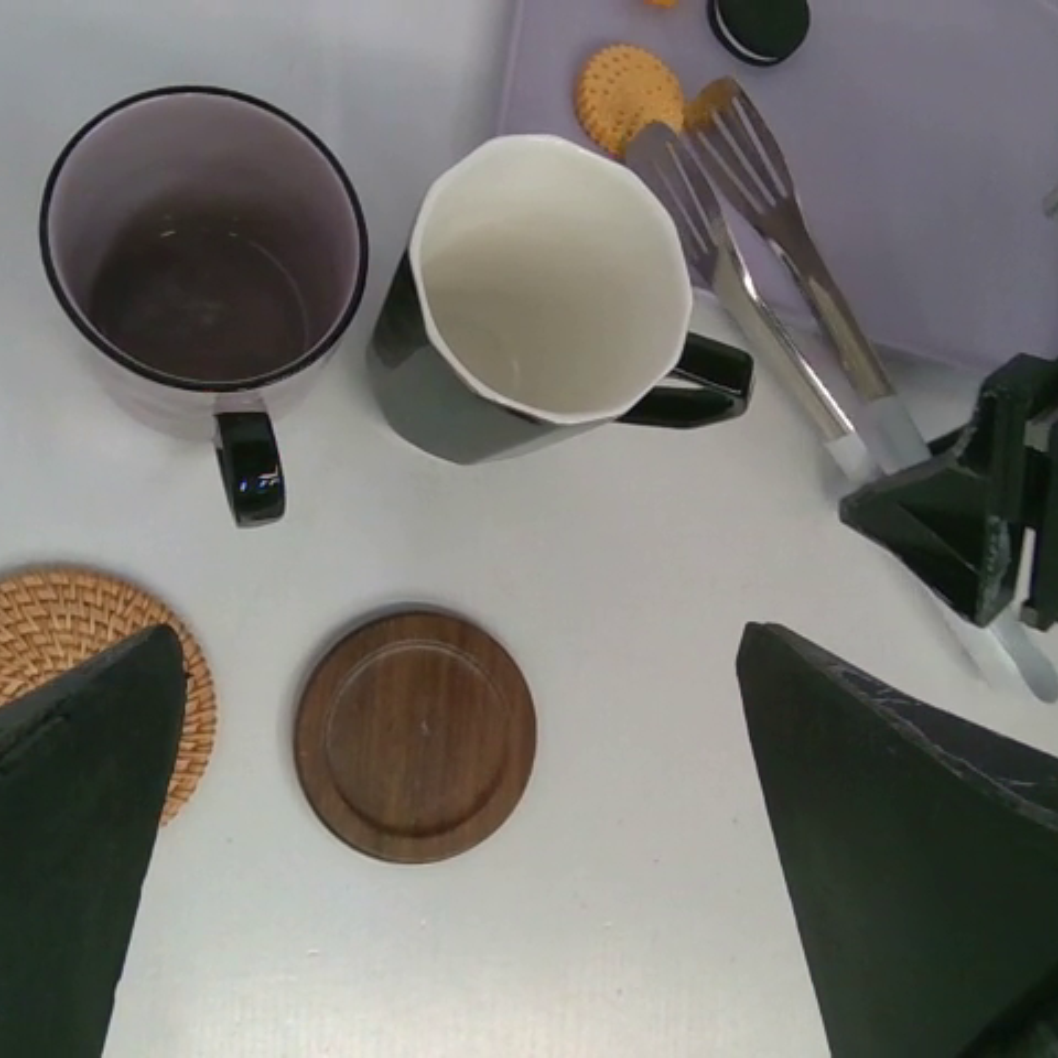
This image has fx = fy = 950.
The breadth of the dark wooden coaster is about 0.090 m.
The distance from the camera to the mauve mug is 0.339 m.
